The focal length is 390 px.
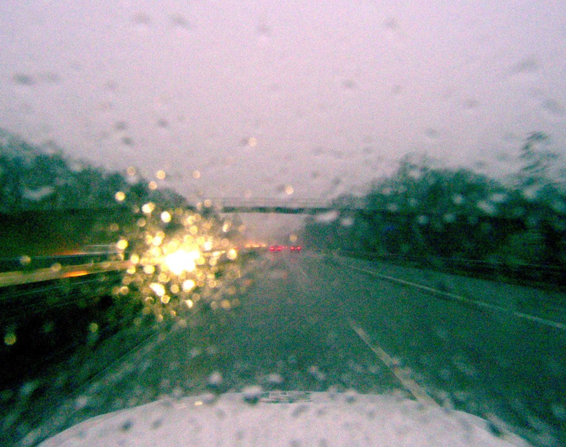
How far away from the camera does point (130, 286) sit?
1123 cm

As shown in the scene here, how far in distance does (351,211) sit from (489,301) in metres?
33.5

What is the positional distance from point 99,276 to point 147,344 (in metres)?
4.59

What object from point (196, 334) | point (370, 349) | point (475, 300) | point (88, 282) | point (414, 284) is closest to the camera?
point (370, 349)

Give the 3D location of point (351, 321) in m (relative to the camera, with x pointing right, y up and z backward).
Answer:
(1.33, -1.88, -7.60)

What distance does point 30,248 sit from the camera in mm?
40916

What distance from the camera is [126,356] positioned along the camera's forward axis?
5.45 meters

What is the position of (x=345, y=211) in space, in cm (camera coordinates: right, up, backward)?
(686, 130, -4335)

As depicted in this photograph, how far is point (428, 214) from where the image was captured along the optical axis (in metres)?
43.6

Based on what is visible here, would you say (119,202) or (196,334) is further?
(119,202)

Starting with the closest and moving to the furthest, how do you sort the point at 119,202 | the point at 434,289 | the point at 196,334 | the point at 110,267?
the point at 196,334
the point at 110,267
the point at 434,289
the point at 119,202

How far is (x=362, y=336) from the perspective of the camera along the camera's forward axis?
21.2 ft

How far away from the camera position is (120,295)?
979 centimetres

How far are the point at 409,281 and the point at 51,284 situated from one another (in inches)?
514

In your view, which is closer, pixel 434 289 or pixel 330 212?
pixel 434 289

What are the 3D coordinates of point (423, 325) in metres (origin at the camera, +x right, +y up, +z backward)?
(2.66, -1.93, -7.45)

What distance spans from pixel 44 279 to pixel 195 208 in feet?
119

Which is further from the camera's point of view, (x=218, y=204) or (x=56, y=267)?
(x=218, y=204)

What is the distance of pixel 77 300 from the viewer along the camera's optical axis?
8.57 meters

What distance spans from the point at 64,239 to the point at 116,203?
6836mm

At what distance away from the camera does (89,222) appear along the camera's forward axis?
42983 millimetres

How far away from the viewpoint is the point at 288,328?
7181 mm

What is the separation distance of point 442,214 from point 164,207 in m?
29.5
